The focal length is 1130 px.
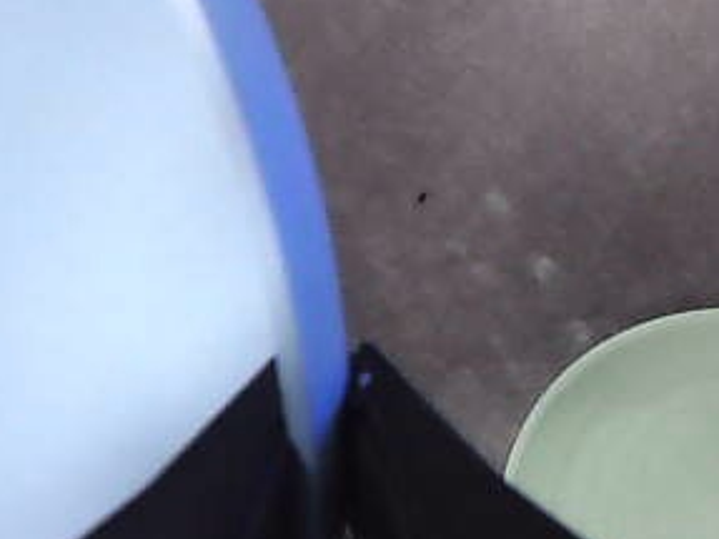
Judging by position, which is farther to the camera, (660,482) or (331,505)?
(660,482)

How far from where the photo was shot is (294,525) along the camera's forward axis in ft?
0.369

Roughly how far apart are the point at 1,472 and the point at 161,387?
45mm

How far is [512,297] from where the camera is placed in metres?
0.378

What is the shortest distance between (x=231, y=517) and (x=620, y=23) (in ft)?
0.861

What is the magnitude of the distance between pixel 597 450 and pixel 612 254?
59 mm

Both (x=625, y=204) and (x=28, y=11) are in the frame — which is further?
(x=625, y=204)

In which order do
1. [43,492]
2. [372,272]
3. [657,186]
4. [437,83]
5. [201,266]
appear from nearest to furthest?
1. [201,266]
2. [43,492]
3. [657,186]
4. [437,83]
5. [372,272]

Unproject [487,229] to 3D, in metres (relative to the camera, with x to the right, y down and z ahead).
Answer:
(0.042, -0.013, 0.379)

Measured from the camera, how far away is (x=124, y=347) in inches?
6.12

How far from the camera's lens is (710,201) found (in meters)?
0.318

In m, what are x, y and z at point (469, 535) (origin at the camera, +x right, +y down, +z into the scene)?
(0.008, 0.020, 0.090)

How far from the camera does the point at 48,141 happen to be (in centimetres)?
15.2

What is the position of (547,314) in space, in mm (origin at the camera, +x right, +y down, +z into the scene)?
(60, 14, 369)

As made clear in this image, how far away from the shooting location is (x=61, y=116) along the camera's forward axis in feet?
0.487

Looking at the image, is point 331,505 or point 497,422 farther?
point 497,422

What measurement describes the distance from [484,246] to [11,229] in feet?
0.778

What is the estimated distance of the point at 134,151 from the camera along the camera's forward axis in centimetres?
14.2

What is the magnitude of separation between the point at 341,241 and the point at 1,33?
288 mm

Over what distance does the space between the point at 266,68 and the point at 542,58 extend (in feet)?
0.839

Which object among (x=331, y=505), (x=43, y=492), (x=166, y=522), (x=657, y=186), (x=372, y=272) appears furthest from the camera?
(x=372, y=272)

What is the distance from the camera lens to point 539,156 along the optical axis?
0.356 metres

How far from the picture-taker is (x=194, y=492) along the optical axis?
97 mm
